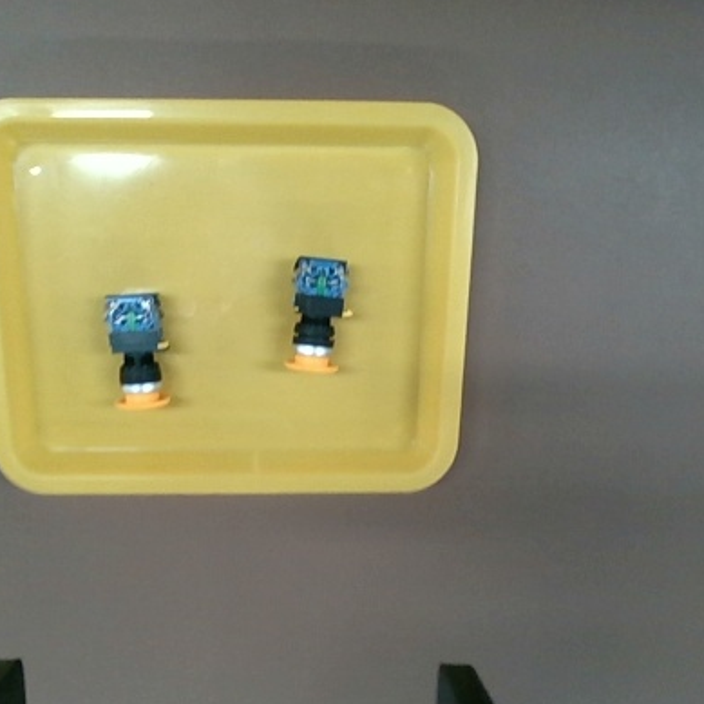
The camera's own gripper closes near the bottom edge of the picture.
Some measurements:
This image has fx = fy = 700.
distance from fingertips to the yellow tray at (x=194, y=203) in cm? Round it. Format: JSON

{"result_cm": 39}

